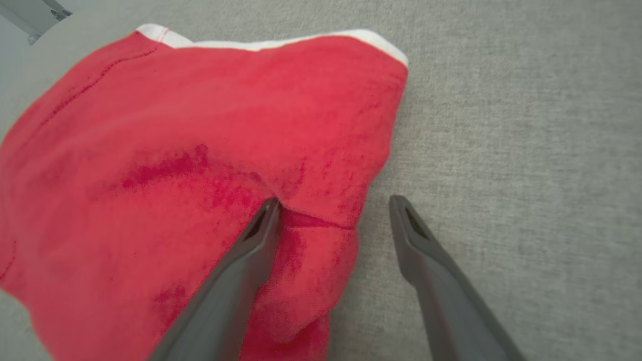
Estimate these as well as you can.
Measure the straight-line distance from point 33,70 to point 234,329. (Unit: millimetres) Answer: 428 mm
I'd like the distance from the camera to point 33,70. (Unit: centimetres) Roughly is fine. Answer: 30 cm
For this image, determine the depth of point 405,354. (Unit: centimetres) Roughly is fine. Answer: 9 cm
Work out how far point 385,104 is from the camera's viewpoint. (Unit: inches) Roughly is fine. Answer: 4 in
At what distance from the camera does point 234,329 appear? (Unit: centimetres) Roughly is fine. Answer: 7 cm
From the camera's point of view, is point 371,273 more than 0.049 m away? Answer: yes
